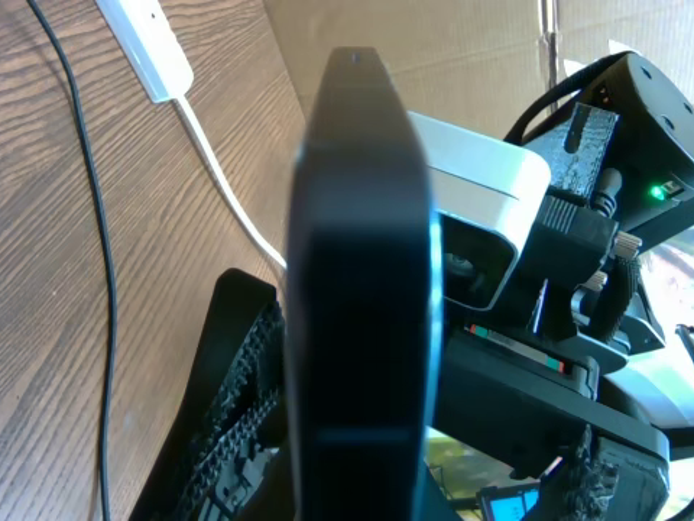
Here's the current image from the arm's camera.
Could you estimate how far point (472, 297) is from the camera?
Somewhere near 12.9 centimetres.
What's the distance to point (161, 259) from the camera position?
Estimated at 44.7 centimetres.
Order point (12, 456) and point (437, 115) by distance to the camera: which is closest?
Point (12, 456) is closer.
Which is closest to the camera between point (276, 94) and point (168, 374)?
Point (168, 374).
Range to point (446, 408)?
About 14.8 centimetres.
What is the distance between point (168, 374) and point (437, 115), measured point to point?
That's roughly 62.1 centimetres.
Give me the direct distance from point (276, 94) to point (161, 259).
Close to 41.4 centimetres.
